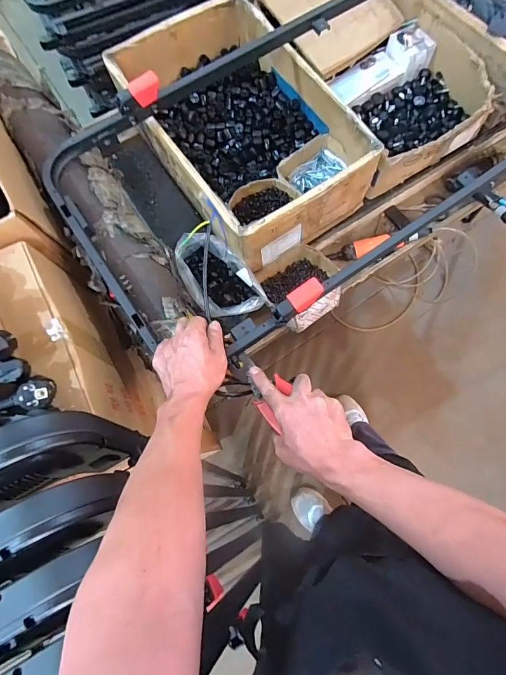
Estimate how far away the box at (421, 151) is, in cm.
86.1
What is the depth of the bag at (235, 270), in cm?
76.6
